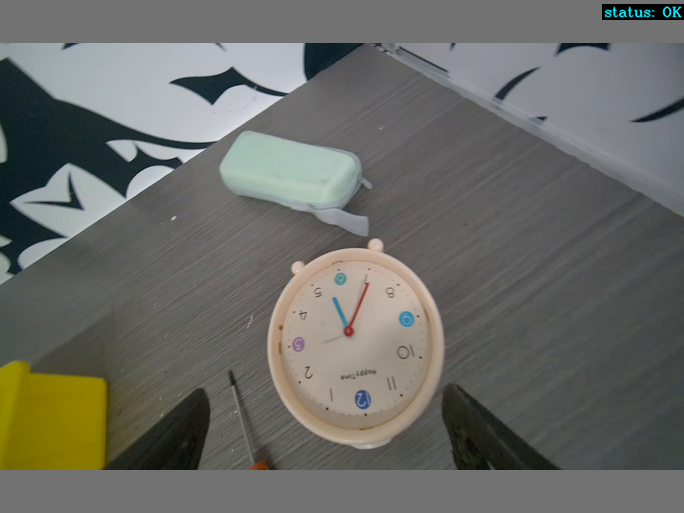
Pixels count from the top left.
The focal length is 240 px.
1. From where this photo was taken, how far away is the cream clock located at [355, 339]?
Depth: 17.6 centimeters.
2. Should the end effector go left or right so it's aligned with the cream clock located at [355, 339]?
Pretty sure it's right.
